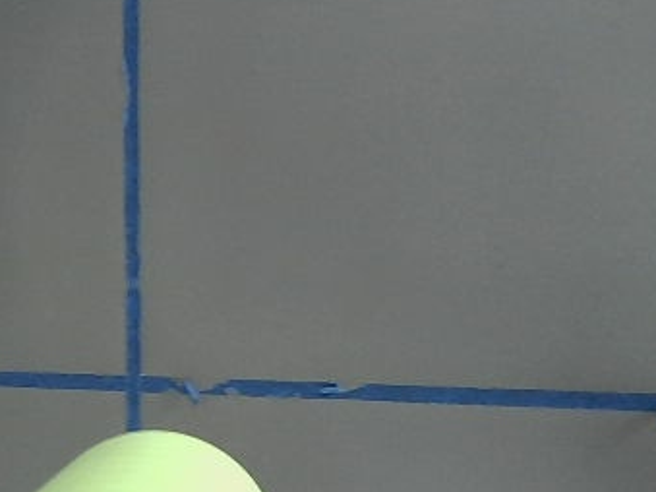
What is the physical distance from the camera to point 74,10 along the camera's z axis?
533 mm

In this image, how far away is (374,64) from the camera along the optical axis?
0.519 m

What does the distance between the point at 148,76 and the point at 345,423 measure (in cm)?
23.7

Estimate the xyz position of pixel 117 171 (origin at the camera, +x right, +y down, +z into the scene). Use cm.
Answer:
(-12.8, -4.5, 53.4)

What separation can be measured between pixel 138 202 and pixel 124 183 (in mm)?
15

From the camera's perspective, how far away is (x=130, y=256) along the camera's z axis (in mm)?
534

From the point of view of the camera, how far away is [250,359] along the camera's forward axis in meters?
0.529

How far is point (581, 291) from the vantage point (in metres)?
0.513

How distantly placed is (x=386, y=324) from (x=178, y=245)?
0.429 ft

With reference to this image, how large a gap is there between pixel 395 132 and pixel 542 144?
0.080 meters

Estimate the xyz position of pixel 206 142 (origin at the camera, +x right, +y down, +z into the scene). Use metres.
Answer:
(-0.072, -0.062, 0.529)

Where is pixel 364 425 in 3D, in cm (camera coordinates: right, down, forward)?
(2.1, 10.4, 52.4)

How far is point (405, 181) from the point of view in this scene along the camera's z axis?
51.9 cm

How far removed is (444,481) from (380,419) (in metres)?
0.049

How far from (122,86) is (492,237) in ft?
0.769

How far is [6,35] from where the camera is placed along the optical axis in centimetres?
53.7

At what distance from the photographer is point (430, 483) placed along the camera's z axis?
522 millimetres

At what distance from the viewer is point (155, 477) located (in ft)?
0.606
